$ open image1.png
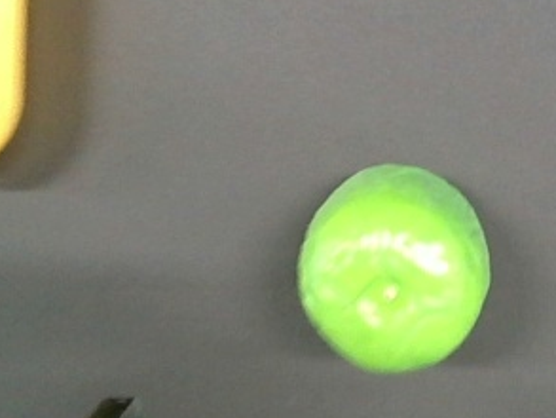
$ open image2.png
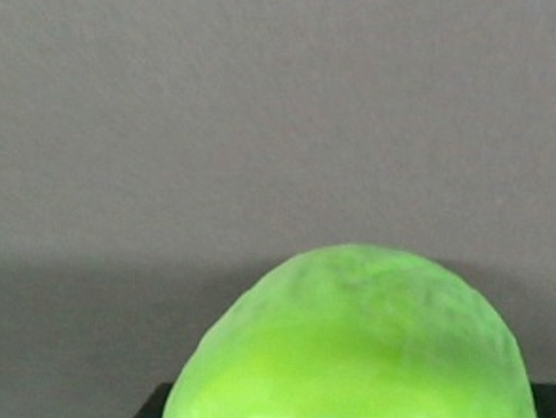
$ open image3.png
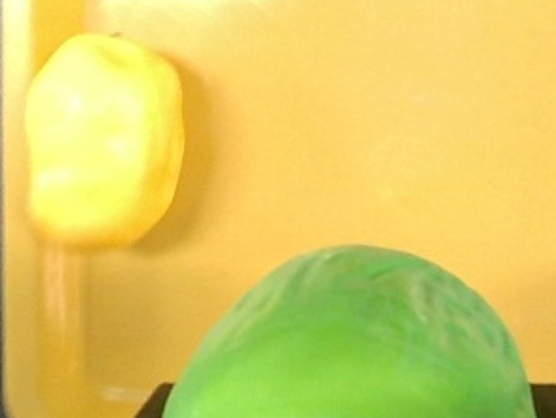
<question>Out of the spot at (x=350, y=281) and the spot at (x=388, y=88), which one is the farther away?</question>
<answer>The spot at (x=388, y=88)</answer>
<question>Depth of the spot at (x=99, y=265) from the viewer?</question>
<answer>369 mm</answer>
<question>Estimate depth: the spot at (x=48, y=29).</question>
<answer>335 mm</answer>
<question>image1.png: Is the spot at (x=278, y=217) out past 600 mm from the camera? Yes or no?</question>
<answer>No</answer>
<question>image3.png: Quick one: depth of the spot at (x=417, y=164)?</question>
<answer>334 mm</answer>
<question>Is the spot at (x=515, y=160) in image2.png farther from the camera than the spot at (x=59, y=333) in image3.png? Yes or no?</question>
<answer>No</answer>
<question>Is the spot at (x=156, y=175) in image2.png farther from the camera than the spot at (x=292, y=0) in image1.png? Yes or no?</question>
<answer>No</answer>
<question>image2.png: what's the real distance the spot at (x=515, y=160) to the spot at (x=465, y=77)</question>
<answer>24 mm</answer>
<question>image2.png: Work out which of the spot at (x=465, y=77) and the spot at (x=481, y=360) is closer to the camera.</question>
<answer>The spot at (x=481, y=360)</answer>
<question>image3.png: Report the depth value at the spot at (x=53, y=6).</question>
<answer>336 mm</answer>
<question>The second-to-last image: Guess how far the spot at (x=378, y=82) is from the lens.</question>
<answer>175 mm</answer>
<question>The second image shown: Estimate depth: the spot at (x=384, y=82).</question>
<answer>175 mm</answer>
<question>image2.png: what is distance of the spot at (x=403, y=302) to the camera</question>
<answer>145 mm</answer>
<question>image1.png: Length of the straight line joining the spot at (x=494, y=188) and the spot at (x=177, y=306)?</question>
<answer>150 mm</answer>
